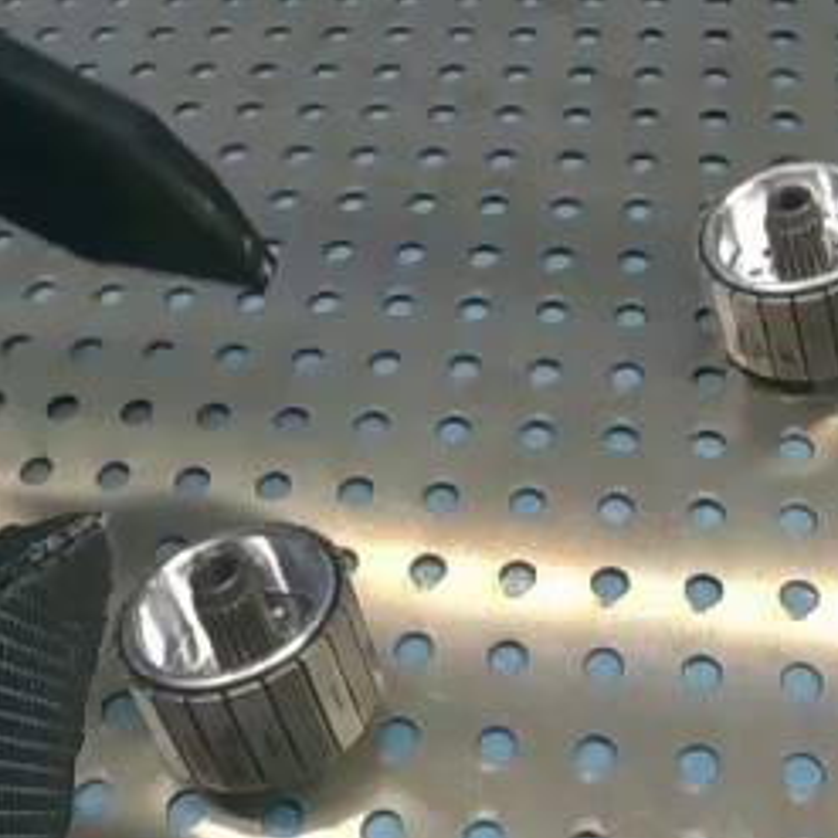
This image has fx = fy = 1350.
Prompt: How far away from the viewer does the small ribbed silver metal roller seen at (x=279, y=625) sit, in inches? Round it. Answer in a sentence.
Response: The small ribbed silver metal roller seen at (x=279, y=625) sits 8 in from the camera.

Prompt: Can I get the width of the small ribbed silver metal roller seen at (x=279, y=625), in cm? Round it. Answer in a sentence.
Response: From the image, the width of the small ribbed silver metal roller seen at (x=279, y=625) is estimated at 3 cm.

